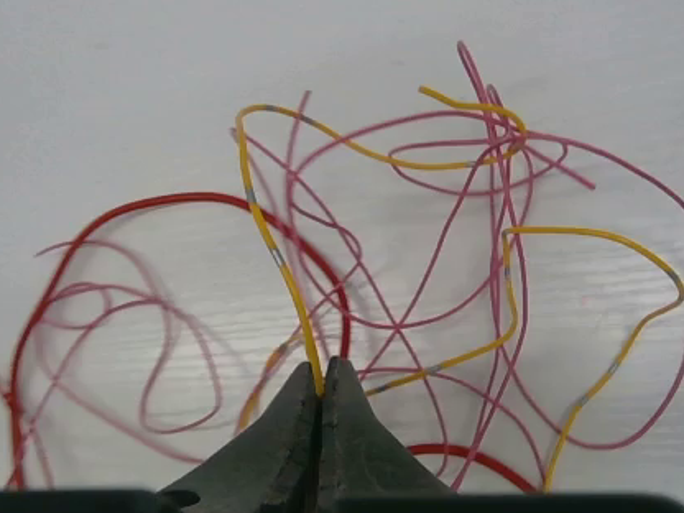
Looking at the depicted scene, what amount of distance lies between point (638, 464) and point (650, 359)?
3.1 cm

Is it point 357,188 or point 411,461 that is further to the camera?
point 357,188

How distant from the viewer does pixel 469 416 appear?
0.659 ft

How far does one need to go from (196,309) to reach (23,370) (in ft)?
0.257

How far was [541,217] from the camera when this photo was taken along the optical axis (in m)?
0.203

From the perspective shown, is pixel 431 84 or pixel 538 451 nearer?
pixel 538 451

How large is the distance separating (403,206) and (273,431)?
13.0 centimetres

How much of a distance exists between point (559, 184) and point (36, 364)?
7.97 inches

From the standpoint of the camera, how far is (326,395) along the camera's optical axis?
118 millimetres

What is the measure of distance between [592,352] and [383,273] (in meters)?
0.069

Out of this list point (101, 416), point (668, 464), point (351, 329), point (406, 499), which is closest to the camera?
point (406, 499)

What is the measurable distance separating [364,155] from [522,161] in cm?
5.2

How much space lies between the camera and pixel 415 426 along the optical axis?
0.205 meters

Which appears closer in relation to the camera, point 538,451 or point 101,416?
point 538,451

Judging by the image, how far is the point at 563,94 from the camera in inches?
8.15

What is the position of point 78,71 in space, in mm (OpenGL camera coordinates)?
(-105, 74, -263)

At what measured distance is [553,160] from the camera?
205 mm

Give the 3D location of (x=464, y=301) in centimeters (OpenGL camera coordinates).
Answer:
(3.9, -1.5, -20.7)

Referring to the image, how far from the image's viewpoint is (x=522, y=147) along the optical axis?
20.8cm

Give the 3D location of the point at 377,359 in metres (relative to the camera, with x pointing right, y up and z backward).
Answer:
(0.012, -0.034, -0.212)

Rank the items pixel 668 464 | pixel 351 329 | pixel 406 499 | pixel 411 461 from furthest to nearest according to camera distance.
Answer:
1. pixel 351 329
2. pixel 668 464
3. pixel 411 461
4. pixel 406 499

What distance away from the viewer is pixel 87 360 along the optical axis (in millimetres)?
244

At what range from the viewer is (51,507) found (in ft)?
0.109
